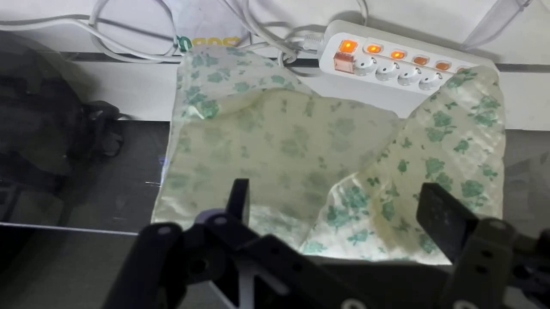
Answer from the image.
Operator: Is pixel (454, 207) more remote from the camera than pixel (491, 89)? Reply YES or NO.
Robot: NO
Operator: How far is pixel (20, 173) from pixel (62, 143)? Reply in plain English.
Robot: That's roughly 8.9 cm.
Operator: In terms of distance to the camera, which is greater: pixel (451, 71) or pixel (62, 143)? Reply in plain English.
Robot: It's pixel (62, 143).
Operator: Could you estimate how far pixel (377, 289) is from the camera? Reply in plain English.
Robot: Pixel (377, 289) sits about 8.5 cm away.
Operator: Camera distance of pixel (164, 89)? Reply in plain English.
Robot: Roughly 61.6 cm.
Operator: How much distance lies between pixel (451, 71) and pixel (454, 207), point to point? Reply in plain English.
Robot: I get 49.2 cm.
Operator: More than 100 cm between the camera and pixel (20, 173)? Reply YES or NO.
Robot: NO
